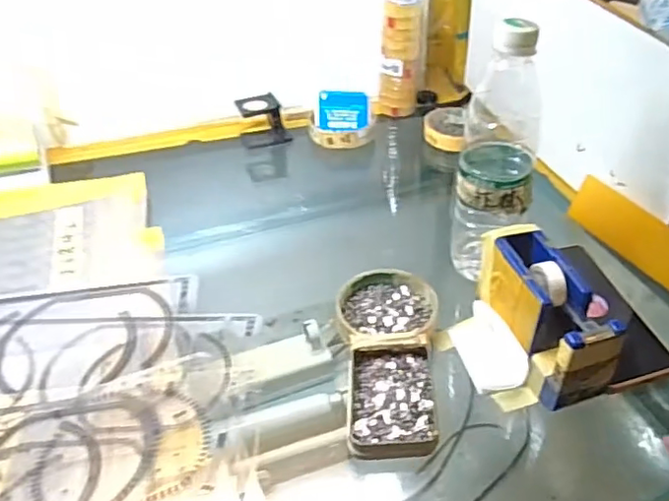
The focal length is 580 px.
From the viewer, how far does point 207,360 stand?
0.461 m

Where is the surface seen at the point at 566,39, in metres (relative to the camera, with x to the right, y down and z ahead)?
(0.256, -0.234, 0.612)

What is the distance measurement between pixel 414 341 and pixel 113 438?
0.211 meters

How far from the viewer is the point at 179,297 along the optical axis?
1.681 ft

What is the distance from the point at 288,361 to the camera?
632 millimetres

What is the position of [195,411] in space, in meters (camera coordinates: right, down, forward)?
(-0.090, 0.110, 0.424)

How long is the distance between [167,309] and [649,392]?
19.97 inches

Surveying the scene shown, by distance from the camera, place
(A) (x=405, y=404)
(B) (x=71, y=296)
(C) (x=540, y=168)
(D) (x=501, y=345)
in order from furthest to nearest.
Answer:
1. (C) (x=540, y=168)
2. (B) (x=71, y=296)
3. (D) (x=501, y=345)
4. (A) (x=405, y=404)

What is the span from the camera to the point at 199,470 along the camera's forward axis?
1.264ft

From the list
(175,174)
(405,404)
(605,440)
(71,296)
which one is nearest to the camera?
(405,404)

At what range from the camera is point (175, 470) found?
38.8 cm

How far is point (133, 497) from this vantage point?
0.378 m

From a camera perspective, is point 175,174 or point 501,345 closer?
point 501,345

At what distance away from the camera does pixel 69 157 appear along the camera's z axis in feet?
2.463

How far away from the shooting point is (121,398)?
17.37 inches

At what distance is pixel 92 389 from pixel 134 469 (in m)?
0.080

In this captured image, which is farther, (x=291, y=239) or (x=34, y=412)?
(x=291, y=239)

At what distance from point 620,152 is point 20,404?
553mm

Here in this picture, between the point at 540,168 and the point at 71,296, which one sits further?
the point at 540,168

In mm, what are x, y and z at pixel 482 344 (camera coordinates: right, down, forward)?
(122, 77, 464)

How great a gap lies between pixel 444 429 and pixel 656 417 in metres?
0.239

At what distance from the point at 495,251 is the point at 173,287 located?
0.266 meters

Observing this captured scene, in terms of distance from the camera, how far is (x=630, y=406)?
610 millimetres
